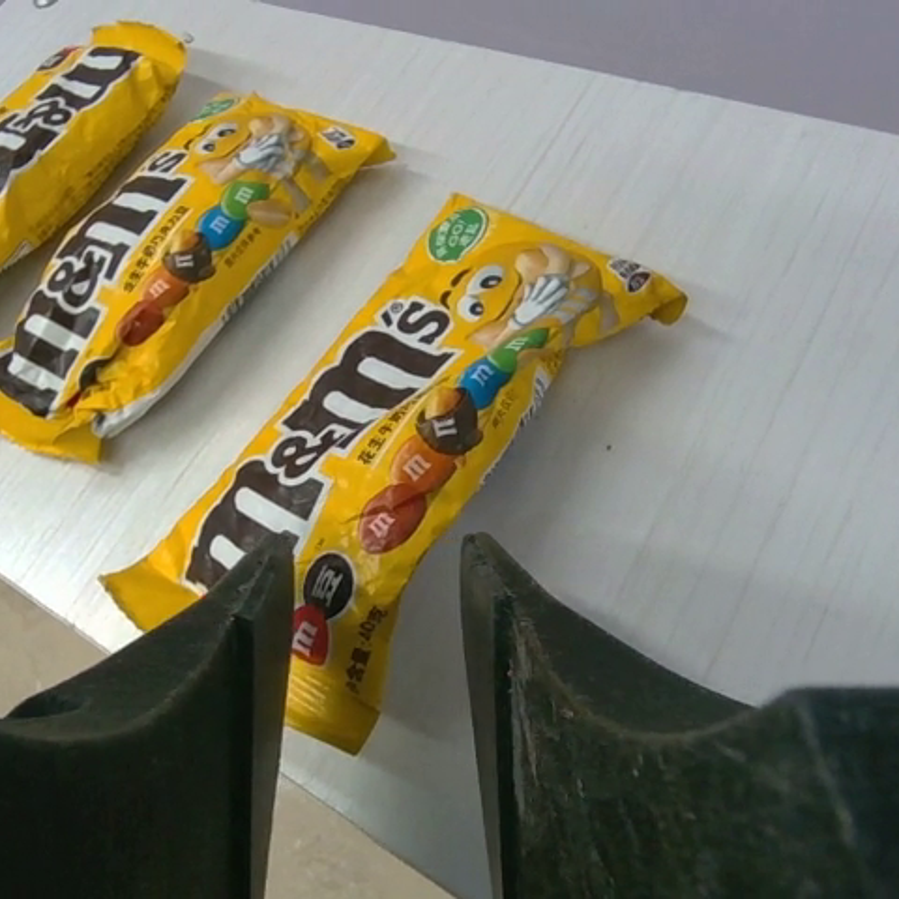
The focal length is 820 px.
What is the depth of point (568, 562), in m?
0.165
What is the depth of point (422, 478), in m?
0.154
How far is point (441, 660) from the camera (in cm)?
16.2
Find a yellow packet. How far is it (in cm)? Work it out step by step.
Pixel: (158, 266)
Endpoints: (2, 433), (308, 113)
Apparent size = sqrt((308 - 2)^2 + (433 - 113)^2) = 443 px
Physical size ≈ 11.5 cm
Depth = focal length * physical size / apparent size = 820 * 11.5 / 443 = 21.3 cm
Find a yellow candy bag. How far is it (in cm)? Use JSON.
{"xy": [356, 476], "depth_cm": 15.7}
